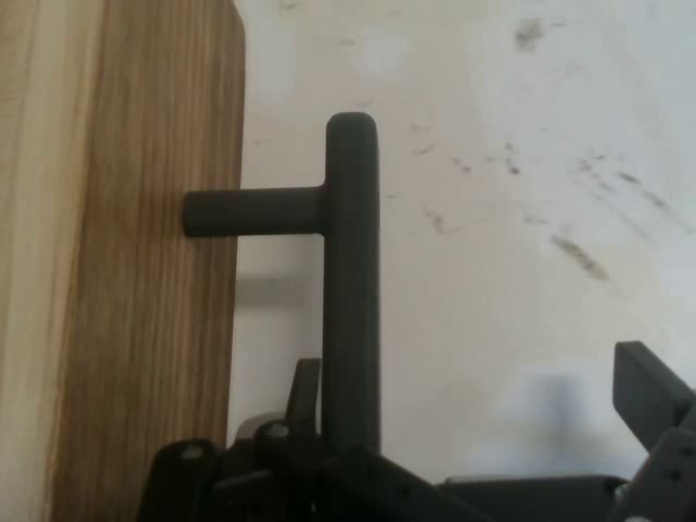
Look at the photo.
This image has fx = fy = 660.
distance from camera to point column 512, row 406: 0.221 metres
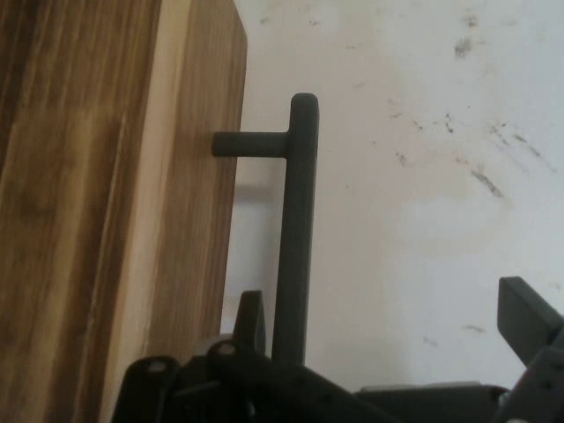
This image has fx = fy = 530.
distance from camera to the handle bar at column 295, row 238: 0.242 metres
